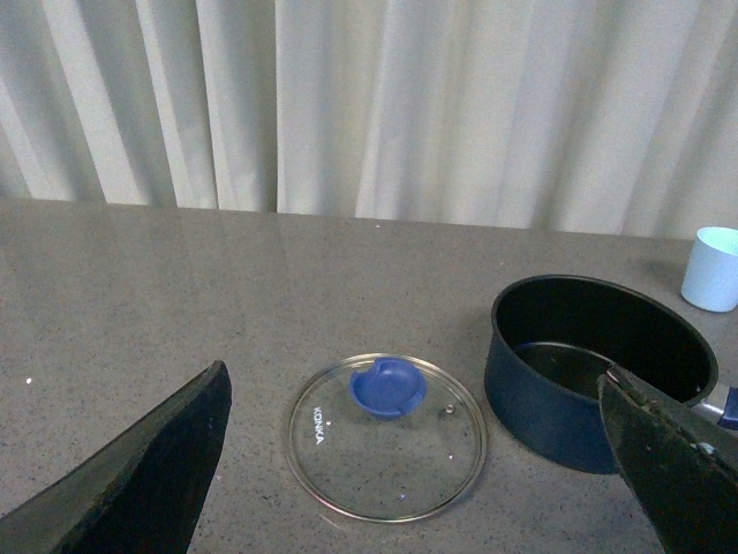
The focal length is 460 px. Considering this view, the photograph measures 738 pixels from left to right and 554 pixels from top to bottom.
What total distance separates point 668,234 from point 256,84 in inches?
26.68

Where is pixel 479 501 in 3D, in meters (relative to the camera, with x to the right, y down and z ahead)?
(0.081, 0.158, 0.333)

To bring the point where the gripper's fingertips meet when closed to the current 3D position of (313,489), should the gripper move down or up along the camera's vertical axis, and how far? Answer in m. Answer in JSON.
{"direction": "down", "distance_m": 0.129}

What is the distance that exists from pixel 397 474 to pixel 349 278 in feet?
0.957

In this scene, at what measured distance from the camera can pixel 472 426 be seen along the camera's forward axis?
389mm

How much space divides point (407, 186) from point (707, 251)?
0.401 meters

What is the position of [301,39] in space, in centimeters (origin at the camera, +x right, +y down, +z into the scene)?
(-8.6, -31.6, 59.4)

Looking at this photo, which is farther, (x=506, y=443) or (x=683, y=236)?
(x=683, y=236)

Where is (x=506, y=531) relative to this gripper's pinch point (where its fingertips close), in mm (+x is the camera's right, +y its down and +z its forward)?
(86, 149, 212)

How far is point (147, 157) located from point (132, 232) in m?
0.130

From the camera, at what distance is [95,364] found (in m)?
0.451

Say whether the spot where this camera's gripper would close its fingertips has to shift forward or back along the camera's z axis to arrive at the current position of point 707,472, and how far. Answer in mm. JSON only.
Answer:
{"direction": "back", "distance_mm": 30}

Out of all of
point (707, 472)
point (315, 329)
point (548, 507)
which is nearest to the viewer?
point (707, 472)

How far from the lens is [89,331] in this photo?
49.3cm

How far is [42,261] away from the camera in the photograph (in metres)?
0.622

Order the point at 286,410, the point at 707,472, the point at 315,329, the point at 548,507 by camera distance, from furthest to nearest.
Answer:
the point at 315,329, the point at 286,410, the point at 548,507, the point at 707,472

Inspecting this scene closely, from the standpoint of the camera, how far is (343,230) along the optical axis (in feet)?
2.368

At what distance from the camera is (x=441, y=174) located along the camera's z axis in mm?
712

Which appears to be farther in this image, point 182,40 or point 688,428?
point 182,40

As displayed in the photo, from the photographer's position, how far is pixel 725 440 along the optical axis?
7.4cm

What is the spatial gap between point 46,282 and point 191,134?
0.284 m

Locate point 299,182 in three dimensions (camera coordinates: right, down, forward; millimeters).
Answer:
(-107, -157, 718)

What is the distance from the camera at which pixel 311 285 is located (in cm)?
57.9

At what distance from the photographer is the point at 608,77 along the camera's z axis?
59.7 centimetres

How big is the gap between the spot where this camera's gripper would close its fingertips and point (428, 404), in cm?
32.3

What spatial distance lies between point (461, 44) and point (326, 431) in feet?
1.685
